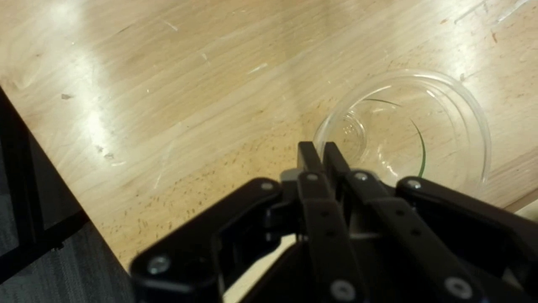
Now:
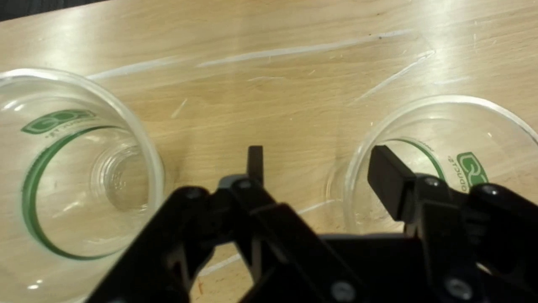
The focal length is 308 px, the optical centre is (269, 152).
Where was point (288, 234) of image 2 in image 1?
on the gripper
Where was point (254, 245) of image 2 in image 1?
on the gripper
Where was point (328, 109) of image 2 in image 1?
out of view
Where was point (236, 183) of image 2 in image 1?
on the gripper
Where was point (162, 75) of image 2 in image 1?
out of view
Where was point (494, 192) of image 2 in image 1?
on the gripper
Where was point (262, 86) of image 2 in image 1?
out of view
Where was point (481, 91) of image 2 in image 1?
out of view
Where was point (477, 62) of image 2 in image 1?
out of view
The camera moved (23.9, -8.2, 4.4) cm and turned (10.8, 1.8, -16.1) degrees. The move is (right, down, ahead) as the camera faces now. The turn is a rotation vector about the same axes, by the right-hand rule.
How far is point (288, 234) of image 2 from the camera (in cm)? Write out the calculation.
Same point in image 1: it moves with the camera, so can't triangulate
Depth by eye ≈ 8.7 cm
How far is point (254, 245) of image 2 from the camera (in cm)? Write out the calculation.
Same point in image 1: it moves with the camera, so can't triangulate
Depth by eye ≈ 10.3 cm
